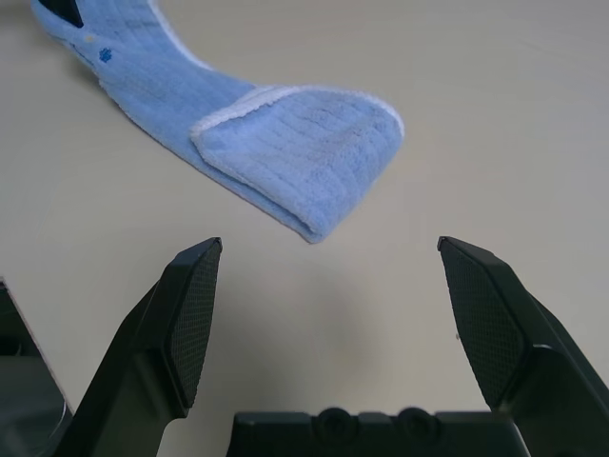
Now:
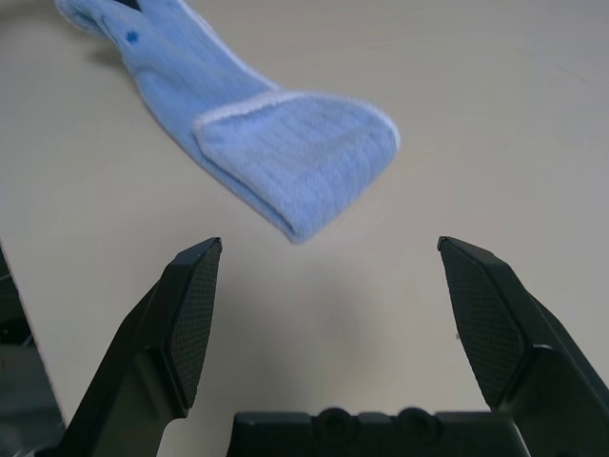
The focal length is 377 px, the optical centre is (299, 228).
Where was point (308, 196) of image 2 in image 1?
[322, 194]
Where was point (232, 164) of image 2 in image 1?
[238, 168]
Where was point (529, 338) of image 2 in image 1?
on the gripper
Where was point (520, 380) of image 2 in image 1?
on the gripper
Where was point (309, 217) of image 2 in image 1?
[326, 216]
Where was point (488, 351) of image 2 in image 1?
on the gripper
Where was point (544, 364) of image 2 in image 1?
on the gripper
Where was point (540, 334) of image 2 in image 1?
on the gripper
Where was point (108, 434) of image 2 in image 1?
on the gripper
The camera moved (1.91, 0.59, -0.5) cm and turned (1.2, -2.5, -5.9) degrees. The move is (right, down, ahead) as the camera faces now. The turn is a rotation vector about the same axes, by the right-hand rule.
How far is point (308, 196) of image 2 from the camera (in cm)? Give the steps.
Same point in image 1: (322, 194)
Lens distortion: small
Without the rotation = (322, 194) rotated by (-1.2, 2.5, 5.9) degrees = (341, 205)
Disparity in x = 341 − 308 = 33 px
Pixels from centre = 341 − 299 = 42 px
Depth = (focal length × move right − pixels from centre × move ahead) ÷ disparity = (377 × 1.91 − 42 × (-0.5)) ÷ 33 = (720.07 − (-21)) ÷ 33 = 741.07 ÷ 33 = 22.5 cm
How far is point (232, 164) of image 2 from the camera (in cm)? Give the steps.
Same point in image 1: (238, 168)
Lens distortion: small
Without the rotation = (238, 168) rotated by (-1.2, 2.5, 5.9) degrees = (261, 171)
Disparity in x = 261 − 232 = 29 px
Pixels from centre = 261 − 299 = -38 px
Depth = (focal length × move right − pixels from centre × move ahead) ÷ disparity = (377 × 1.91 − (-38) × (-0.5)) ÷ 29 = (720.07 − 19) ÷ 29 = 701.07 ÷ 29 = 24.2 cm
